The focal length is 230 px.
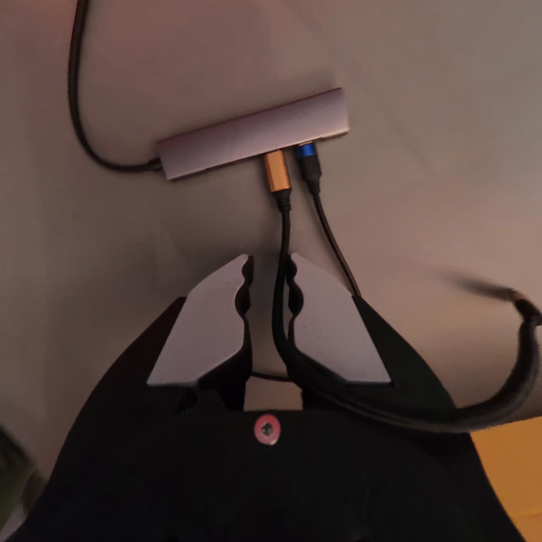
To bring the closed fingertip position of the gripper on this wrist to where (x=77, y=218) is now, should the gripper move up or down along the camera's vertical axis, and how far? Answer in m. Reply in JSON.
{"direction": "up", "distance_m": 0.029}

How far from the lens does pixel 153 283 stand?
0.162 meters

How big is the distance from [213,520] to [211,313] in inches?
2.24

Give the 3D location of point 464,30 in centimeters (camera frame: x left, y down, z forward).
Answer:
(-9.6, -11.8, 11.2)

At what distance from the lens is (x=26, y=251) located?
16.4 cm

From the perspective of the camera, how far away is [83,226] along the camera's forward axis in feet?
0.509

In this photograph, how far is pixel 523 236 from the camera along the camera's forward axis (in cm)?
13.3

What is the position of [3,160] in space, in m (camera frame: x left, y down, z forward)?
(0.173, -0.072, 0.148)

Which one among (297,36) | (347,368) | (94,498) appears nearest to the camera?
(94,498)

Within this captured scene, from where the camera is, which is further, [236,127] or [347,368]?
[236,127]

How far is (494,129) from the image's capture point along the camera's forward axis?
0.398 feet

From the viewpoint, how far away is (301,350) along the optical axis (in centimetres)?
7.3

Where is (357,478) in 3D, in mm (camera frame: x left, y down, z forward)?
(-16, 39, 43)

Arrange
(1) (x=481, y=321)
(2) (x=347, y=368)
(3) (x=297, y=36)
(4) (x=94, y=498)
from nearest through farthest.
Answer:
(4) (x=94, y=498)
(2) (x=347, y=368)
(3) (x=297, y=36)
(1) (x=481, y=321)

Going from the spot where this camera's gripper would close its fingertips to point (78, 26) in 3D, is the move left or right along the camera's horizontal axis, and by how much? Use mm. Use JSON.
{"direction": "left", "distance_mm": 102}

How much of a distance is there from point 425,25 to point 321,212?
102mm

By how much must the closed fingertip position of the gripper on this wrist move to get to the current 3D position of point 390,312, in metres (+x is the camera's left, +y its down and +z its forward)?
(-0.082, 0.034, 0.007)

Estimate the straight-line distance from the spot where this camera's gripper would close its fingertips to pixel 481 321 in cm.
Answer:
14.5

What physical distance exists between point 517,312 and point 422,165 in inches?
4.47

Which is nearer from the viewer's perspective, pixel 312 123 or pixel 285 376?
pixel 312 123

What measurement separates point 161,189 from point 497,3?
197mm

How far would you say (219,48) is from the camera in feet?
0.402

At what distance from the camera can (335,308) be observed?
3.53 inches

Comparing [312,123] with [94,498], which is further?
[312,123]

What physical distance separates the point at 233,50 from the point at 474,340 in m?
0.229

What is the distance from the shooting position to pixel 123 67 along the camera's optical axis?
5.06 inches

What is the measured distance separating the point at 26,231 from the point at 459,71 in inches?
11.09
